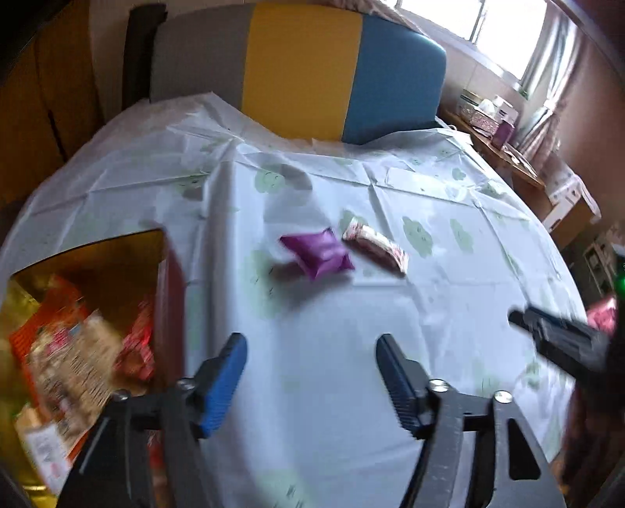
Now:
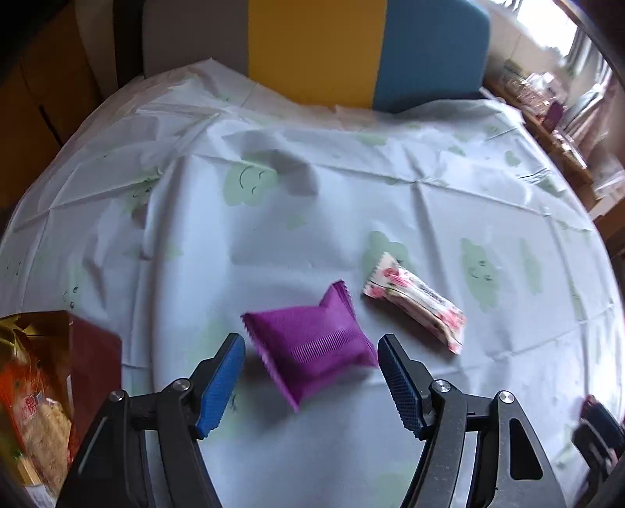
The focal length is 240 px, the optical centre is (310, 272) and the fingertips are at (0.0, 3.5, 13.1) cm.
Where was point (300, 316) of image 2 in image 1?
[312, 236]
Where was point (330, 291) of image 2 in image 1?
[325, 231]
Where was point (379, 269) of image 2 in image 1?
[350, 226]
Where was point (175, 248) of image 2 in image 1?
[233, 207]
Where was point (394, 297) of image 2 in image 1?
[360, 239]
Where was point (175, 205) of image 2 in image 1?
[227, 187]
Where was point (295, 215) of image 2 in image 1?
[299, 200]
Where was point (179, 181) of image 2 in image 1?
[227, 175]
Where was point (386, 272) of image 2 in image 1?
[354, 227]
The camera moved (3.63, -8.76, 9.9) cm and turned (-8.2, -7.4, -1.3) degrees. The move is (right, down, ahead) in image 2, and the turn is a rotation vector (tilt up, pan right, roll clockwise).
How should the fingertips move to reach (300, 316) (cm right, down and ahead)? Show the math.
In image 1: (312, 236)
Lens distortion: small
Corrected for the turn = (312, 236) rotated by (8.2, 7.4, 1.3) degrees = (345, 200)
Parallax in y = 200 - 316 = -116 px
Pixels from centre = 200 - 272 = -72 px
Depth = (focal length · move down - pixels from centre · move ahead) / parallax = (240 · (-8.76) - (-72) · 9.9) / (-116) = (-2102.4 - (-712.8)) / (-116) = -1389.6 / (-116) = 12.0 cm
Right of the camera = (x - centre x) · depth / focal length = (300 - 310) · 12.0 / 240 = -0.5 cm
Down from the camera = (y - centre y) · depth / focal length = (316 - 272) · 12.0 / 240 = 2.2 cm
From the fingertips = (right, down, depth) - fingertips = (-0.5, 2.2, 12.0) - (0.0, 3.5, 13.1) = (-0.5, -1.3, -1.1) cm
Would closing now pinch that exact spot? maybe
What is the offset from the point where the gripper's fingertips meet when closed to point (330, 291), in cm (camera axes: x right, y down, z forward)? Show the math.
In image 1: (325, 231)
Lens distortion: small
Corrected for the turn = (325, 231) rotated by (8.2, 7.4, 1.3) degrees = (359, 194)
Parallax in y = 194 - 291 = -97 px
Pixels from centre = 194 - 272 = -78 px
Depth = (focal length · move down - pixels from centre · move ahead) / parallax = (240 · (-8.76) - (-78) · 9.9) / (-97) = (-2102.4 - (-772.2)) / (-97) = -1330.2 / (-97) = 13.7 cm
Right of the camera = (x - centre x) · depth / focal length = (330 - 310) · 13.7 / 240 = 1.1 cm
Down from the camera = (y - centre y) · depth / focal length = (291 - 272) · 13.7 / 240 = 1.1 cm
From the fingertips = (right, down, depth) - fingertips = (1.1, 1.1, 13.7) - (0.0, 3.5, 13.1) = (1.1, -2.4, 0.6) cm
Would closing now pinch that exact spot? no
